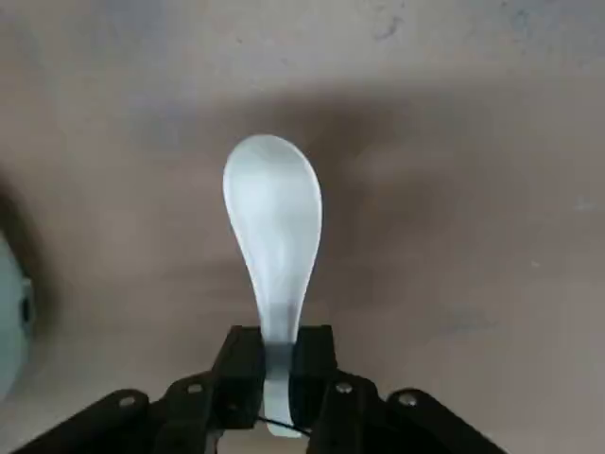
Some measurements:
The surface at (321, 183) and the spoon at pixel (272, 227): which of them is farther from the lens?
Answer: the surface at (321, 183)
